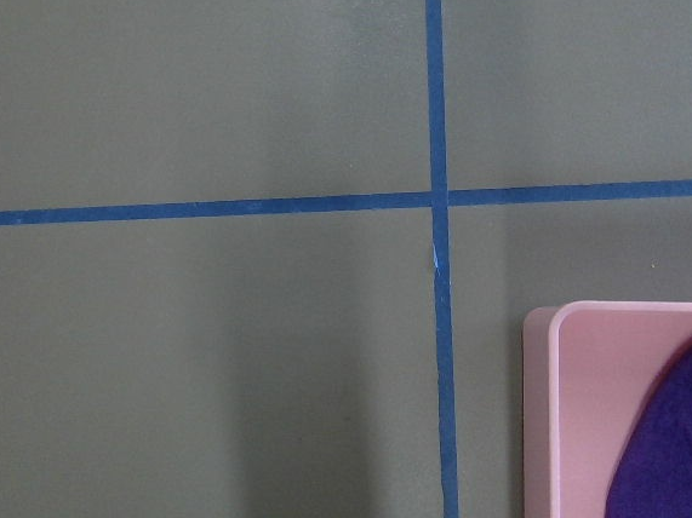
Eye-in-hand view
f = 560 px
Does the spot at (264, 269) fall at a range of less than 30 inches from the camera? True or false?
true
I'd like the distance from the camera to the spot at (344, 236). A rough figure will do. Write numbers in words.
fourteen inches
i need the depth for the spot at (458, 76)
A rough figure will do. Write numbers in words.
fourteen inches
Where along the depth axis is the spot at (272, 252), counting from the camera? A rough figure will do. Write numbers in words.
fifteen inches
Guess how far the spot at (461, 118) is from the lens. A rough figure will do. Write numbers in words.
fourteen inches
